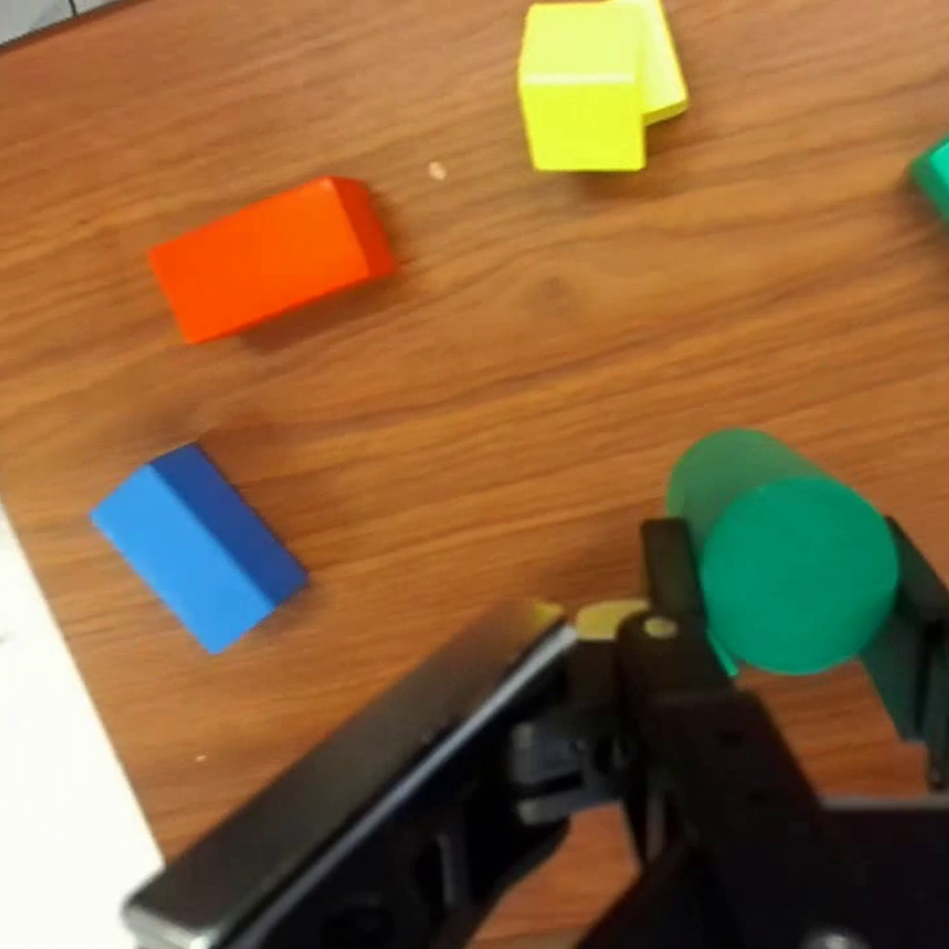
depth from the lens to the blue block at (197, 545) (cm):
29
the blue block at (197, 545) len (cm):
6
